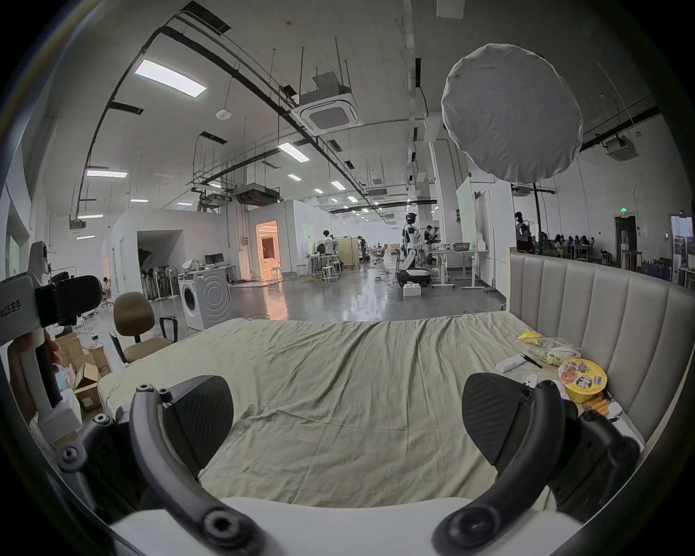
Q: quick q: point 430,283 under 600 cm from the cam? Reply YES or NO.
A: YES
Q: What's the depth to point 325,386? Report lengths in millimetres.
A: 610
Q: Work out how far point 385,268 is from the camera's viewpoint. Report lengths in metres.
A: 6.781
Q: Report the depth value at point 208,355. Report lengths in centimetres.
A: 82.6
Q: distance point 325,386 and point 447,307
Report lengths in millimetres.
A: 2575
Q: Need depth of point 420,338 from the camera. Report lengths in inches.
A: 34.7
